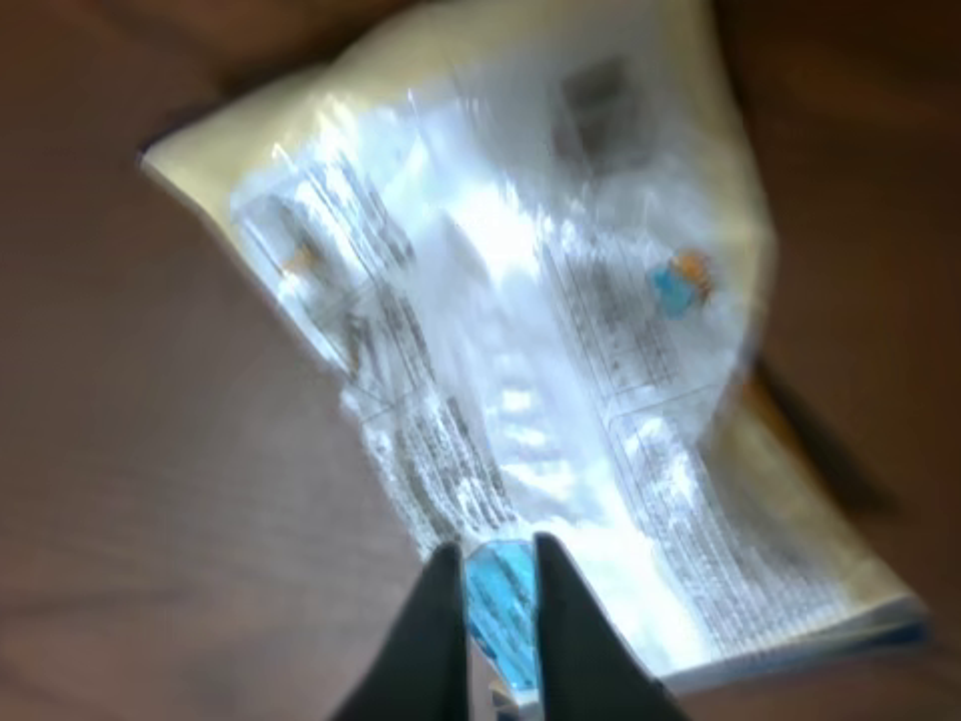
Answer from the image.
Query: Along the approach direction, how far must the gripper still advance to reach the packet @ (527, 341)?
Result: Roughly 3.5 inches ahead of the tips.
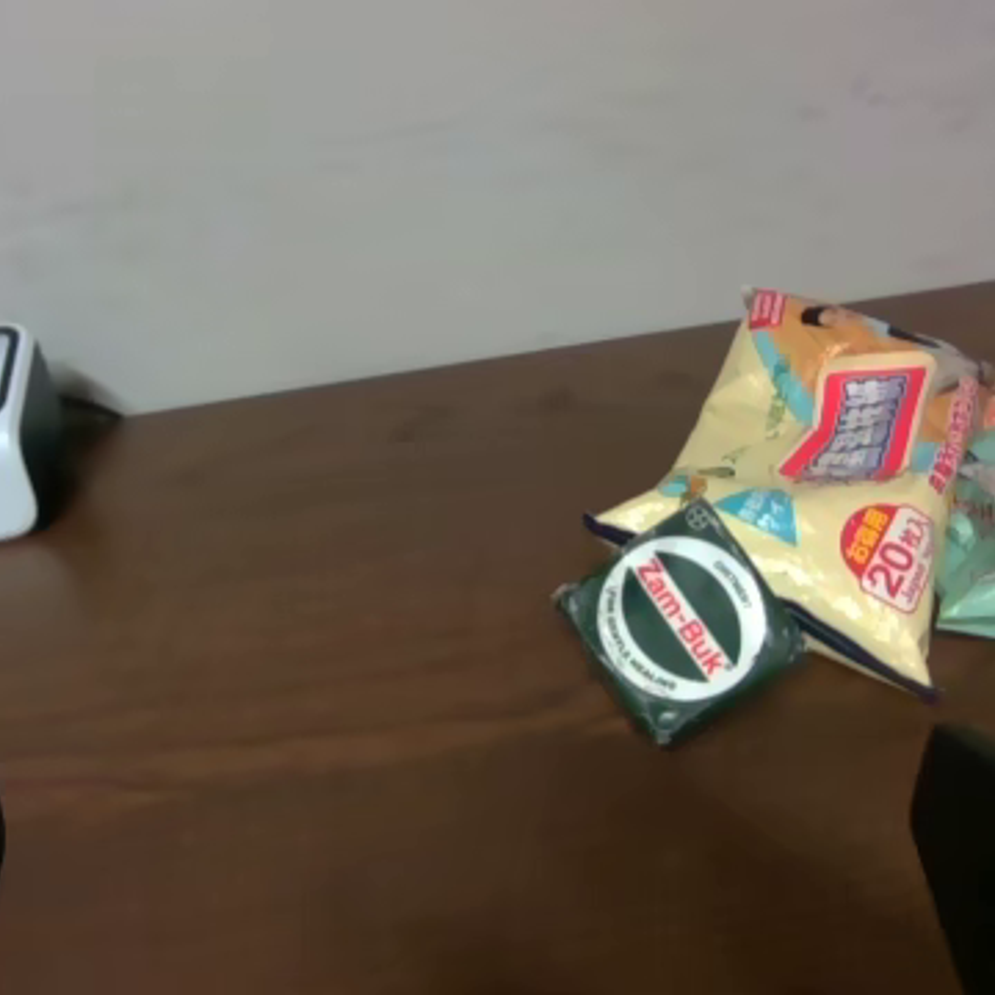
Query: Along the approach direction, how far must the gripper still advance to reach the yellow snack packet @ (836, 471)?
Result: Roughly 10.4 inches ahead of the tips.
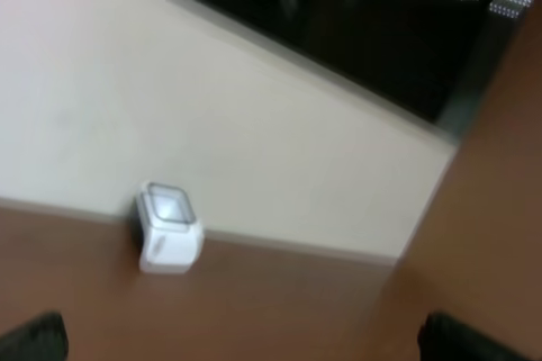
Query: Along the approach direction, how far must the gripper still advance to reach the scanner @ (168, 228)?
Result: Roughly 15.1 inches ahead of the tips.
